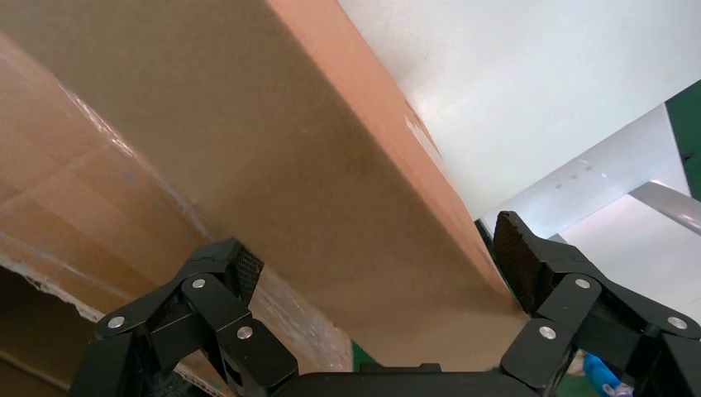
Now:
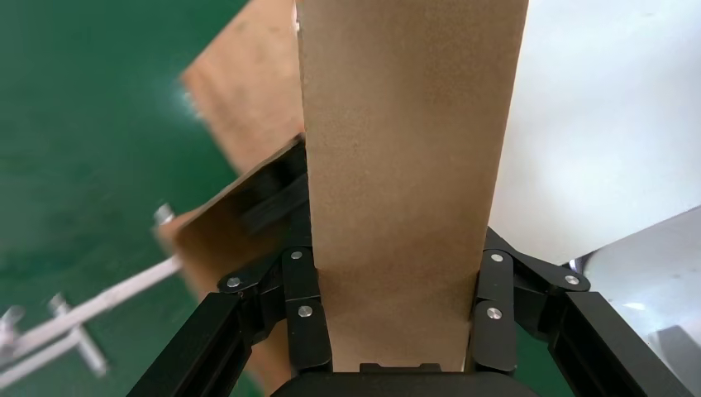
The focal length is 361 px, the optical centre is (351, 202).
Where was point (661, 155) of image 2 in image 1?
[590, 62]
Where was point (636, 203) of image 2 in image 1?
[555, 135]
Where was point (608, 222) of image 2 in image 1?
[523, 165]
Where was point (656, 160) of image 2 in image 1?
[584, 70]
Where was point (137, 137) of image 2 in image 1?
out of view
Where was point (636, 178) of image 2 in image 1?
[557, 99]
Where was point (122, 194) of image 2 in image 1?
out of view
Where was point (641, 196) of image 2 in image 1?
[563, 125]
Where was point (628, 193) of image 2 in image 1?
[547, 123]
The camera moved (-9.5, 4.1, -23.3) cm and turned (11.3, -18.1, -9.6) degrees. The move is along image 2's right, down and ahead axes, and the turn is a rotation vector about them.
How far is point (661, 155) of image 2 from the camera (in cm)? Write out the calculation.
In image 1: (590, 62)
Lens distortion: small
With the camera's turn undone = (590, 62) rotated by (-11.3, 18.1, 9.6) degrees = (806, 170)
Shift in x = 806 − 661 = 145 px
Pixels from centre = 806 − 351 = 455 px
Depth = (focal length × move right − pixels from centre × move ahead) ÷ shift = (361 × (-9.5) − 455 × (-23.3)) ÷ 145 = (-3429.5 − (-10601.5)) ÷ 145 = 7172 ÷ 145 = 49.5 cm
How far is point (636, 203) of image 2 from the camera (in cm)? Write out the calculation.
In image 1: (555, 135)
Lens distortion: small
With the camera's turn undone = (555, 135) rotated by (-11.3, 18.1, 9.6) degrees = (748, 254)
Shift in x = 748 − 636 = 112 px
Pixels from centre = 748 − 351 = 397 px
Depth = (focal length × move right − pixels from centre × move ahead) ÷ shift = (361 × (-9.5) − 397 × (-23.3)) ÷ 112 = (-3429.5 − (-9250.1)) ÷ 112 = 5820.6 ÷ 112 = 52.0 cm
